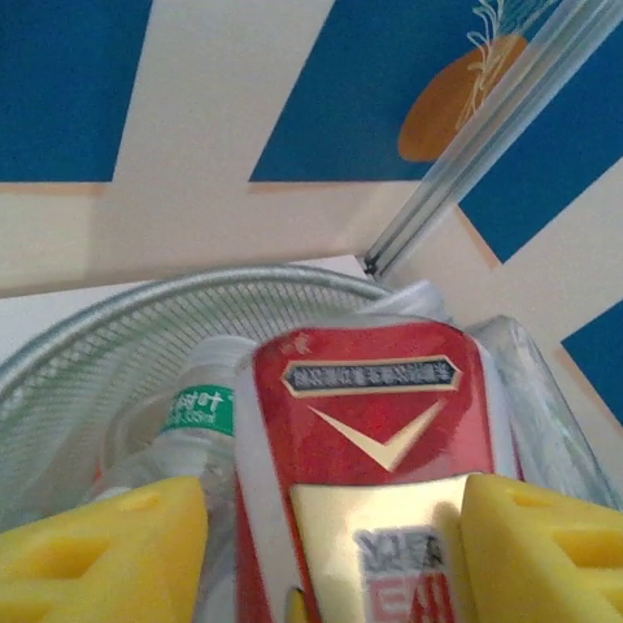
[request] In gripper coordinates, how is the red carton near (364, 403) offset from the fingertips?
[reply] Travel 6 mm to the right, 10 mm up and 16 mm forward.
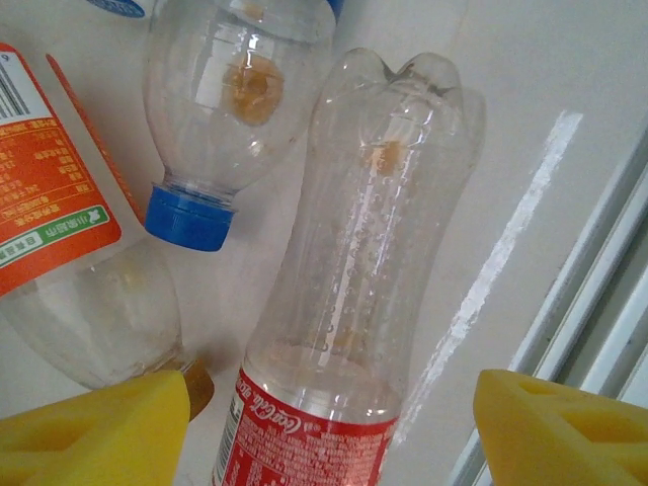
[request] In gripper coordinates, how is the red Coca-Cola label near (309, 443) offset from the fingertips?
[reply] Travel 6 mm to the left, 37 mm down and 14 mm forward.
